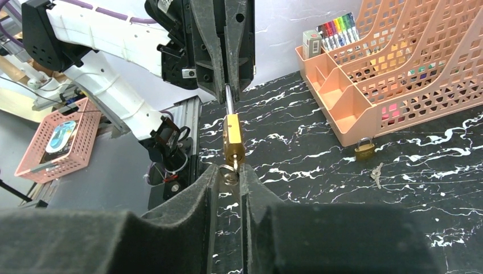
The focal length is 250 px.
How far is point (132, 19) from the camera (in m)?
0.368
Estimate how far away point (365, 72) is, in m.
0.614
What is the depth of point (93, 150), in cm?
87.2
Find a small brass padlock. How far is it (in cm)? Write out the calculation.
Position in the image: (366, 149)
Edges: (355, 149), (375, 149)
Span in the image = 375 - 355 = 20 px
Real span: about 3.8 cm
Distance = focal length * real span / span in the image = 250 * 3.8 / 20 = 47.5 cm
